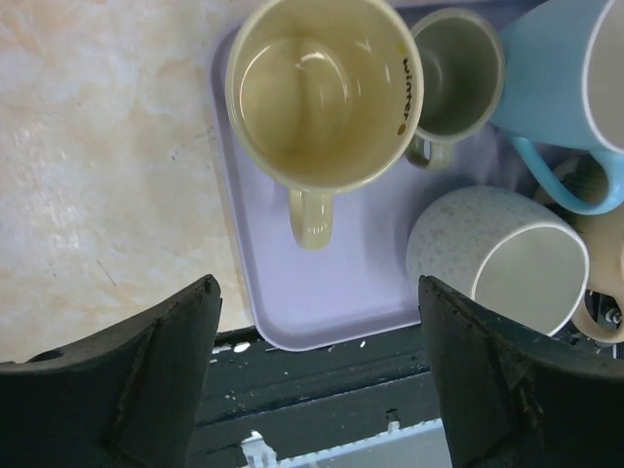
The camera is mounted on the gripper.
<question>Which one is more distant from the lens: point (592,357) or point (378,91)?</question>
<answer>Point (378,91).</answer>
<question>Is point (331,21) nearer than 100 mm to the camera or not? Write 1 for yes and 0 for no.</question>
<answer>0</answer>
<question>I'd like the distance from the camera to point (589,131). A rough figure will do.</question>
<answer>Roughly 174 mm.</answer>
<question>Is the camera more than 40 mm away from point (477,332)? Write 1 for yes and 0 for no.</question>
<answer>1</answer>
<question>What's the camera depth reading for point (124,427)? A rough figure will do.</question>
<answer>Roughly 75 mm.</answer>
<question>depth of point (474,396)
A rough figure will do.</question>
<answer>Roughly 94 mm.</answer>
